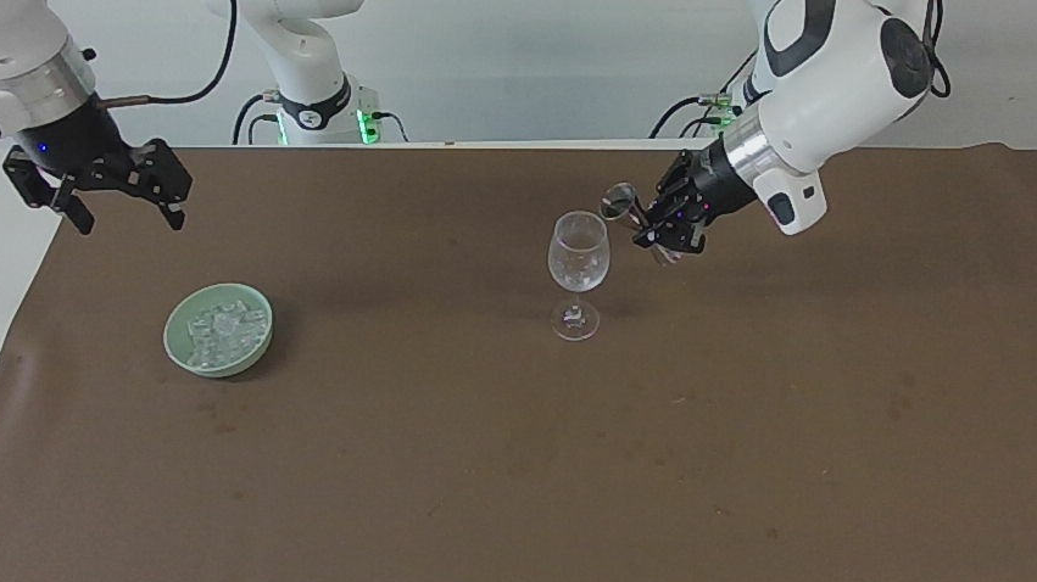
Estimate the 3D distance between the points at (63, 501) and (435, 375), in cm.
45.8
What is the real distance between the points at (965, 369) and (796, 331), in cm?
22.8
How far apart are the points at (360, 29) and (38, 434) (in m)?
1.167
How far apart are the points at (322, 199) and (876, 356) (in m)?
0.851
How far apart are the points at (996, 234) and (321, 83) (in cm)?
110.1
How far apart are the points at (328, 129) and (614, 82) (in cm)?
86.2
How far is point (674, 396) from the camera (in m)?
0.986
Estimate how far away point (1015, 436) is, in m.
0.958
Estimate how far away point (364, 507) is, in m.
0.887
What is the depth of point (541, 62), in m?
1.854
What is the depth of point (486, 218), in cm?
115.9
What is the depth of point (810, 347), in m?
1.029
